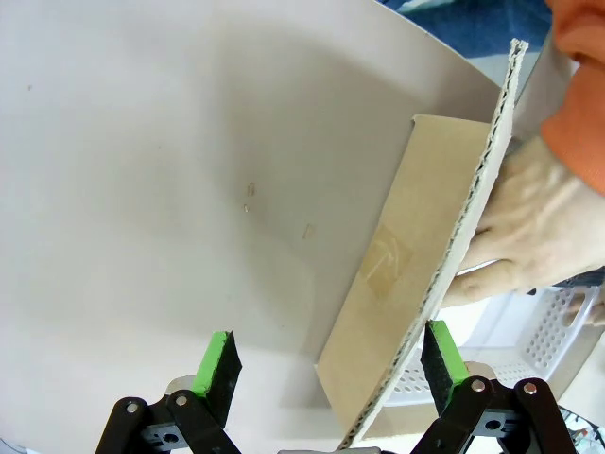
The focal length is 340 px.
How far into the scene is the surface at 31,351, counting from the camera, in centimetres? 21.5 centimetres.
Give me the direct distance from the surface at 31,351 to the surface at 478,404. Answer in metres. 0.309 metres.
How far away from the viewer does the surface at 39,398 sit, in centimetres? 22.5 centimetres.
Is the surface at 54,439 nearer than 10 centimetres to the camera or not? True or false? False.
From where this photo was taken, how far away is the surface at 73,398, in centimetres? 23.9 centimetres.
